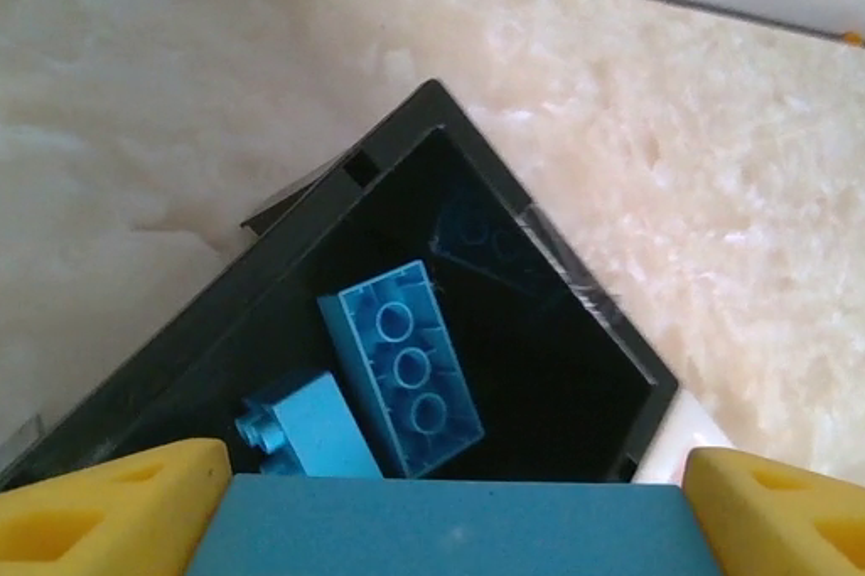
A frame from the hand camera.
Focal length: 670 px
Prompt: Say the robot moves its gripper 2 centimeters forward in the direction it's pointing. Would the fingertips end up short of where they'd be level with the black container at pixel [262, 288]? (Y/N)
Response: Y

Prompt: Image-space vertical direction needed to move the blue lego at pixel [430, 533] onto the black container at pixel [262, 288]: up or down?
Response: up

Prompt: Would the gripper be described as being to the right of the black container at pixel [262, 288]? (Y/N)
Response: Y

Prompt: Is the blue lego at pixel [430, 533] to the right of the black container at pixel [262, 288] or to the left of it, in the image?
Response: right

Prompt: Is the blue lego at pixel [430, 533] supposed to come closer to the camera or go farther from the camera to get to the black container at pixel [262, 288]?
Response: farther

